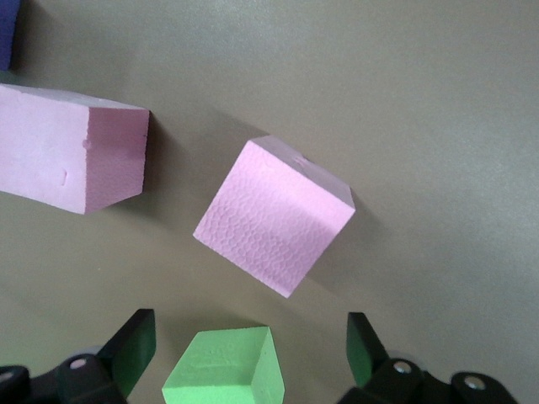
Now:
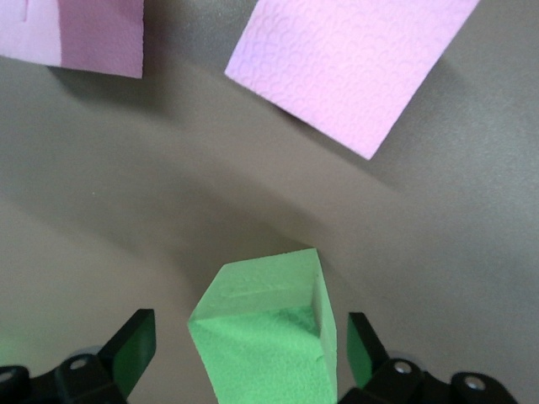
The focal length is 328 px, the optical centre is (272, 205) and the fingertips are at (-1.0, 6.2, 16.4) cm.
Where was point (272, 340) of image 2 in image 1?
out of view
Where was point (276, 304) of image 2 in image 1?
[228, 379]
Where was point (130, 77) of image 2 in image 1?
[133, 195]
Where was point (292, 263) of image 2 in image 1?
[248, 339]
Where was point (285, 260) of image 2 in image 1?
[244, 335]
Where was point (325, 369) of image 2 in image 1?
out of view
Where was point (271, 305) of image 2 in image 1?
[224, 379]
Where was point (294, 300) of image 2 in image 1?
[241, 377]
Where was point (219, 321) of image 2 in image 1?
[185, 390]
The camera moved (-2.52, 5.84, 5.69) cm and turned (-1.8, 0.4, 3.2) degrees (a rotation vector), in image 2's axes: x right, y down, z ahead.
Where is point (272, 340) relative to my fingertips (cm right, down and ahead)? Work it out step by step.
In image 1: out of view, so can't triangulate
Depth by eye: about 14.5 cm
Right of the camera = (x - centre x) * depth / focal length = (272 - 272) * 14.5 / 328 = 0.0 cm
Down from the camera = (y - centre y) * depth / focal length = (340 - 205) * 14.5 / 328 = 6.0 cm
From the fingertips = (right, down, depth) - fingertips = (0.0, 6.0, 14.5) - (-1.0, 6.2, 16.4) = (1.0, -0.2, -1.9) cm
If I closed now, would that point be between the fingertips? yes
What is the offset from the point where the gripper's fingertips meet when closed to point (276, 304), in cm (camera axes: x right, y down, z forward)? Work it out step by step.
In image 1: (228, 379)
Lens distortion: small
Corrected for the turn = (228, 379) rotated by (1.8, -0.4, -3.2) degrees = (236, 368)
Shift in y = 368 - 304 = 64 px
Pixels from centre = 368 - 205 = 163 px
Depth = (focal length * move down - pixels from centre * move ahead) / shift = (328 * 5.84 - 163 * 5.69) / 64 = (1915.52 - 927.47) / 64 = 988.05 / 64 = 15.4 cm
Right of the camera = (x - centre x) * depth / focal length = (276 - 272) * 15.4 / 328 = 0.2 cm
Down from the camera = (y - centre y) * depth / focal length = (304 - 205) * 15.4 / 328 = 4.6 cm
From the fingertips = (right, down, depth) - fingertips = (0.2, 4.6, 15.4) - (-1.0, 6.2, 16.4) = (1.2, -1.6, -1.0) cm
If I closed now, would that point be between the fingertips? maybe
